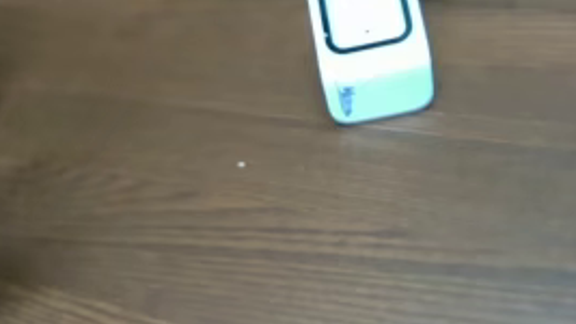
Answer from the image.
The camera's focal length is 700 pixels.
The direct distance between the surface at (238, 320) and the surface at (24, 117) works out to 14.0 inches.
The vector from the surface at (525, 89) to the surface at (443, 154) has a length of 3.7 inches.
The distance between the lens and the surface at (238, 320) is 20.9 inches.
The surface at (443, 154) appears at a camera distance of 22.9 inches.
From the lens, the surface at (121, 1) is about 32.3 inches away.
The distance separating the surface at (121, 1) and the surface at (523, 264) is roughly 21.6 inches.
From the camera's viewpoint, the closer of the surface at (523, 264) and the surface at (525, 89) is the surface at (523, 264).
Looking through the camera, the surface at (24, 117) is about 28.8 inches away.
